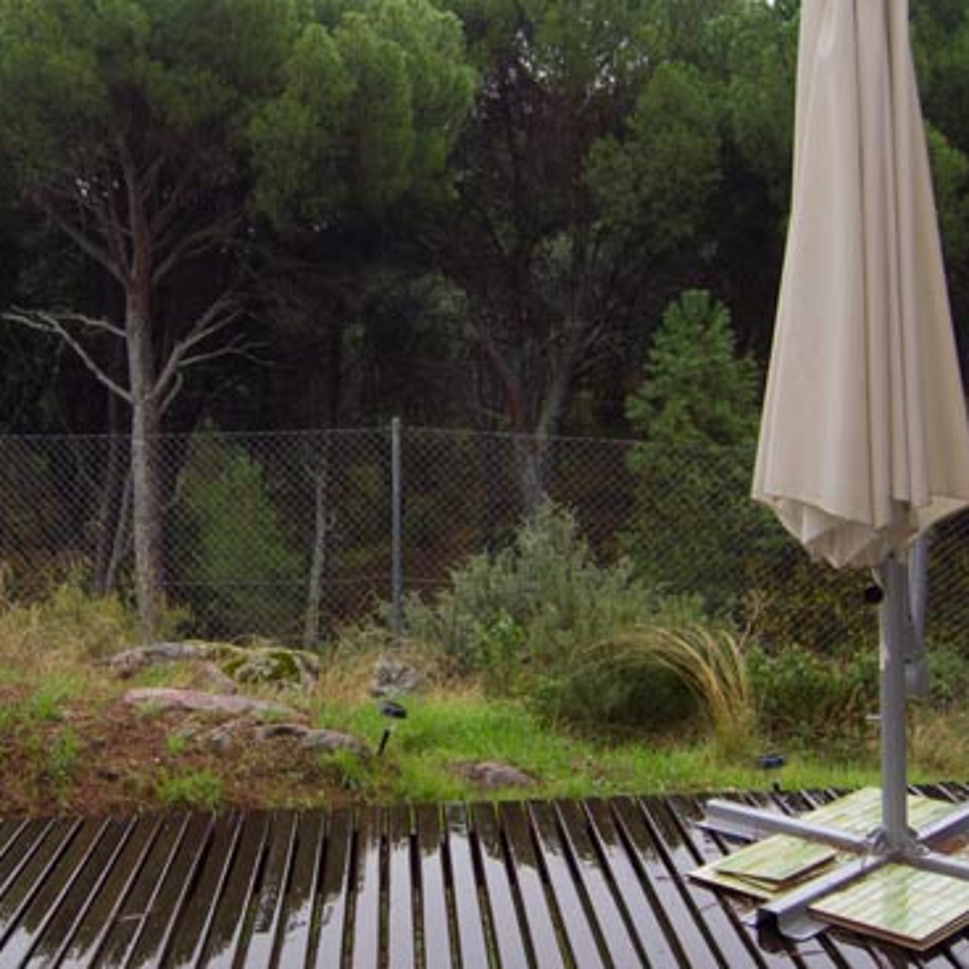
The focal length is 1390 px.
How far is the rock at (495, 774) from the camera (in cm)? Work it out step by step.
Endpoints: (456, 774), (531, 775)
True span ≈ 23.9 cm
Span in the image = √((531 − 456)² + (775 − 774)²) = 75 px
Distance = focal length × true span ÷ span in the image = 1390 × 23.9 ÷ 75 = 442.9 cm
